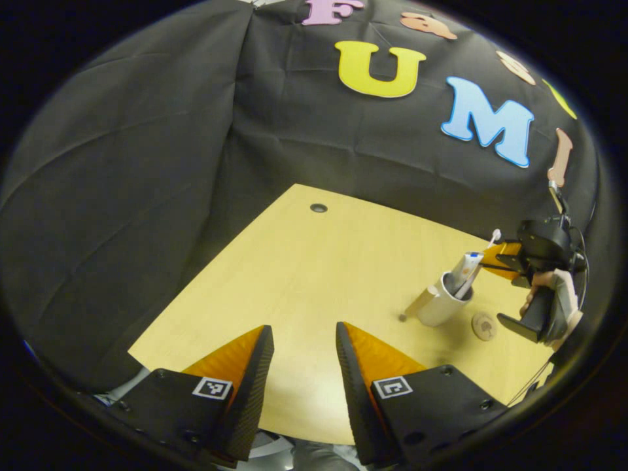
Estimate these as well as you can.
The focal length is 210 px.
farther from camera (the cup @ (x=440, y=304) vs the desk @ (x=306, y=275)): the desk
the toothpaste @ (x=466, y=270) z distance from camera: 33 cm
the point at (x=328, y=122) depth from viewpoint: 75 cm
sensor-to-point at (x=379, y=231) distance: 68 cm
